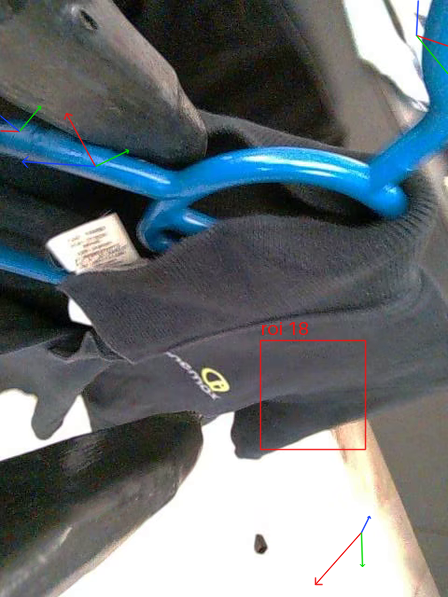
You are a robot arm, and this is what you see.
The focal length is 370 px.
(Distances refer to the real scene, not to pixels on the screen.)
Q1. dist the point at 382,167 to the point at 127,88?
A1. 0.056 meters

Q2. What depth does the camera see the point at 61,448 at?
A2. 0.070 meters

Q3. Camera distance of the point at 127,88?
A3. 0.067 meters

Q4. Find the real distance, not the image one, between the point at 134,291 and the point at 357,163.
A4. 0.073 meters

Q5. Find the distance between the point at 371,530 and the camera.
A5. 1.006 meters

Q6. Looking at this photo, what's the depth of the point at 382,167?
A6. 0.084 meters

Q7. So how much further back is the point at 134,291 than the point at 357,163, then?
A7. 0.029 meters

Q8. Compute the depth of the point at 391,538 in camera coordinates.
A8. 1.030 meters

